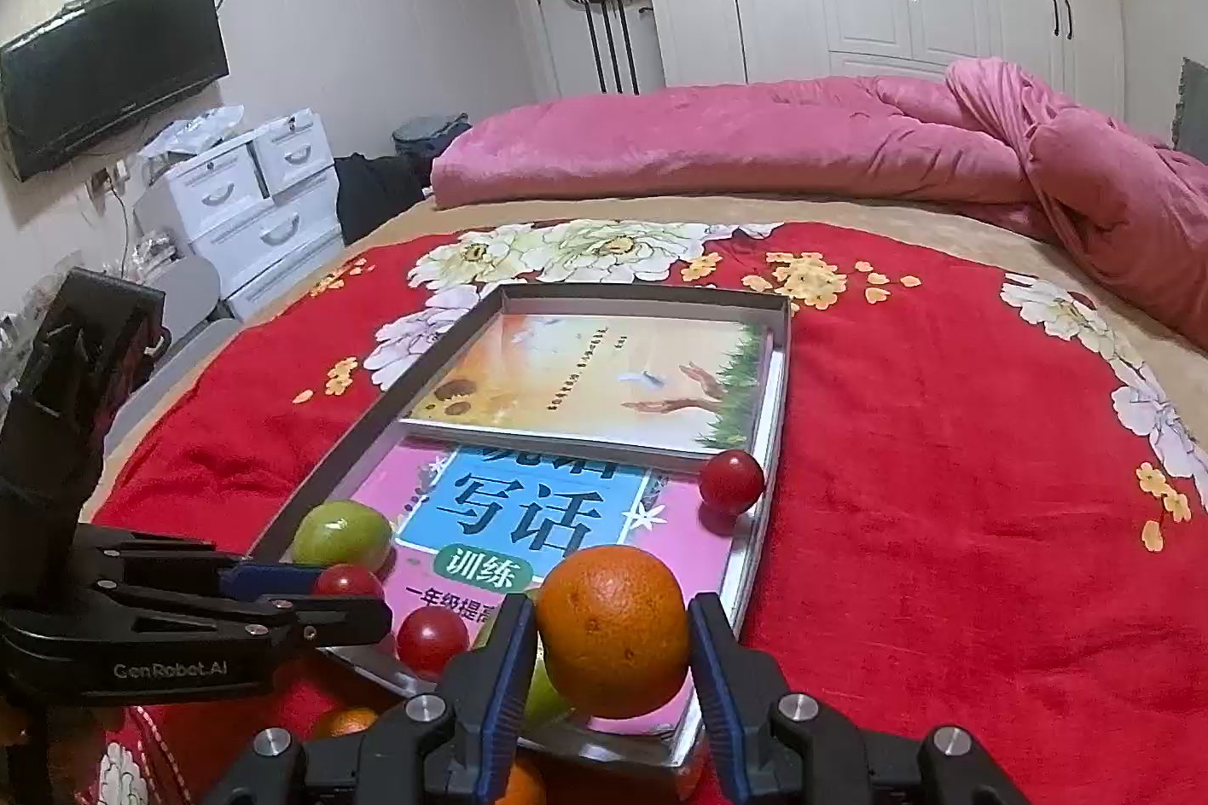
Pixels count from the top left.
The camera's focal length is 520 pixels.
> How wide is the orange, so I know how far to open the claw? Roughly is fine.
Close to 0.03 metres.
